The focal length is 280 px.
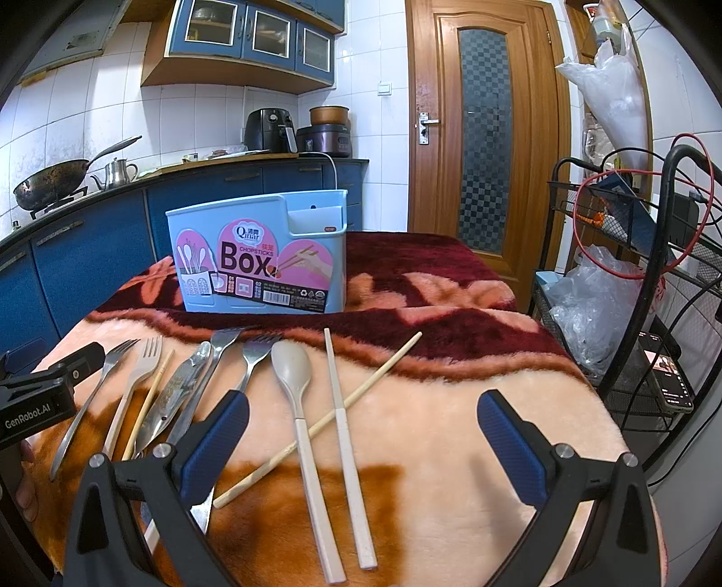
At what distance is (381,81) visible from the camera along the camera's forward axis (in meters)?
1.167

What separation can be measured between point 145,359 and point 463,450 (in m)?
0.253

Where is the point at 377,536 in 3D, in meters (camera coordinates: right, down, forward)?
(0.007, 0.094, 0.089)

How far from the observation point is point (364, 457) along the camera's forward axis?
129mm

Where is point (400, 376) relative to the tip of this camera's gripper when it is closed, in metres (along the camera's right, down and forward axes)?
(0.025, 0.006, 0.053)

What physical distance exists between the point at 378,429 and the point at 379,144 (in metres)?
1.615

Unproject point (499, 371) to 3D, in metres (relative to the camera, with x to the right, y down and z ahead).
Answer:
(0.100, 0.042, 0.181)

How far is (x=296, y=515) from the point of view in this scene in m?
0.097

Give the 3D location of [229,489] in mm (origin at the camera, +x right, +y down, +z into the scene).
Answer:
(-65, 87, 105)

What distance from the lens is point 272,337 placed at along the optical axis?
214 mm

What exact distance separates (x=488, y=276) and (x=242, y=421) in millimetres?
338

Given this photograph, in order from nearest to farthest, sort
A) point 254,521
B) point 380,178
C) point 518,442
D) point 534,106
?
point 518,442
point 254,521
point 534,106
point 380,178

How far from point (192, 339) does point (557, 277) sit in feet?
2.093

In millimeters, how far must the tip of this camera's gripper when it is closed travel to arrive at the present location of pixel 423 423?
46

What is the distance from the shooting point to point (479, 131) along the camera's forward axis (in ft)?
3.466

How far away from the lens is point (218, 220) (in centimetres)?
22.0

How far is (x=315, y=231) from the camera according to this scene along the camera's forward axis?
28.0 centimetres

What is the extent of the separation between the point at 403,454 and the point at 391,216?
5.172 feet

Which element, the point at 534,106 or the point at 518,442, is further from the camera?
the point at 534,106

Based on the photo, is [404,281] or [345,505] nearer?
[345,505]

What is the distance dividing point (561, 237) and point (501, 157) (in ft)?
1.650

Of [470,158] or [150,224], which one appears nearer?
[150,224]

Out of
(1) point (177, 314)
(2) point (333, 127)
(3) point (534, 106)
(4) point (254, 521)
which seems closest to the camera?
(4) point (254, 521)

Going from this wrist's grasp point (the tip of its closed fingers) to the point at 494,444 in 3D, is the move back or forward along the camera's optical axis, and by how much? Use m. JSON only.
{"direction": "back", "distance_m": 0.041}

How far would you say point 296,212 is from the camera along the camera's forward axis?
0.275 m

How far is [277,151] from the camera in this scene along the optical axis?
3.619 ft

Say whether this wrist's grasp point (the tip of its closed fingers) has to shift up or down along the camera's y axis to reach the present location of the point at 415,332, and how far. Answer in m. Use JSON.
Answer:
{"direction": "up", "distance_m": 0.021}
